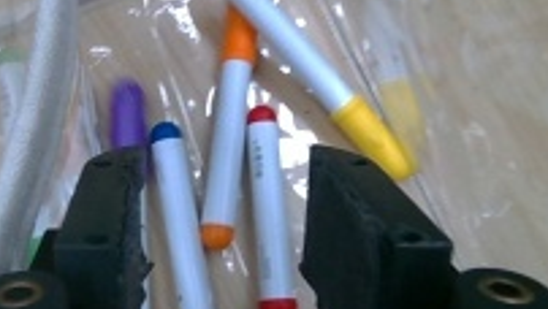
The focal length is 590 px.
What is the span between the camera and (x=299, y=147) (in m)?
0.294

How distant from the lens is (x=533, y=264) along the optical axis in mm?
310

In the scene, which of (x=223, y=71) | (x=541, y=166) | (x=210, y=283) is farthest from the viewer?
(x=541, y=166)

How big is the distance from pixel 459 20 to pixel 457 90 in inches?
1.64

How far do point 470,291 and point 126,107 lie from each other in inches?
8.54

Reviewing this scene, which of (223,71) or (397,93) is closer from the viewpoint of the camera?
(223,71)

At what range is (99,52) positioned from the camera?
0.280m

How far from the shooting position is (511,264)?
307 mm

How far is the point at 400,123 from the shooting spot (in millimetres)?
312

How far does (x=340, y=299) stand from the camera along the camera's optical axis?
0.290 ft

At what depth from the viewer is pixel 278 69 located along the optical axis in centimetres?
30.2

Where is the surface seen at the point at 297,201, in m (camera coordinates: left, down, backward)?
(-0.010, 0.023, -0.286)

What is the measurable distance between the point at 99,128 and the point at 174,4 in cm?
7.7

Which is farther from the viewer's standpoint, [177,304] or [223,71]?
[223,71]

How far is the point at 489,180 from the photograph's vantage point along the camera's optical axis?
316mm

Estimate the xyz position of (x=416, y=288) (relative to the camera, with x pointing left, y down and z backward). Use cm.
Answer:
(-1.7, 1.7, -7.6)

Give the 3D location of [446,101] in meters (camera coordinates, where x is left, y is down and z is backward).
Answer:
(-0.087, -0.027, -0.322)

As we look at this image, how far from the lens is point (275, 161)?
274 mm

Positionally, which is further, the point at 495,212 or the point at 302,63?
the point at 495,212

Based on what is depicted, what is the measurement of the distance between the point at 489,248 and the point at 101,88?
203 mm

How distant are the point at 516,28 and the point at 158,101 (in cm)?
20.1

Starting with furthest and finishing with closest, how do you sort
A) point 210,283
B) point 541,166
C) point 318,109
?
point 541,166
point 318,109
point 210,283

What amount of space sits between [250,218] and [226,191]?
0.022 metres
